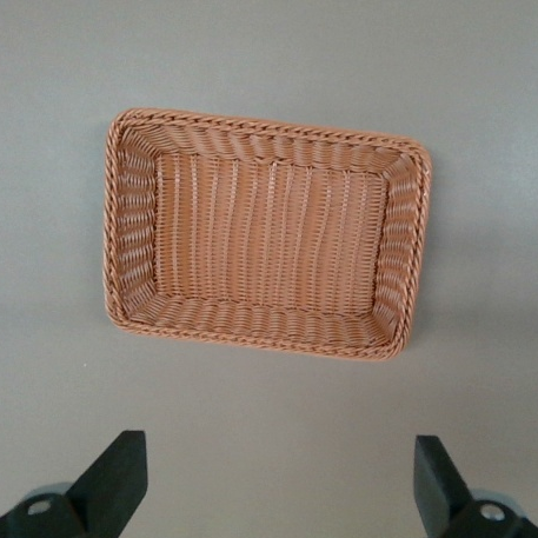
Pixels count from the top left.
Q1. Give me the fingertip distance to the basket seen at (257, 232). Reply in plain English.
A1. That's about 40.8 cm.

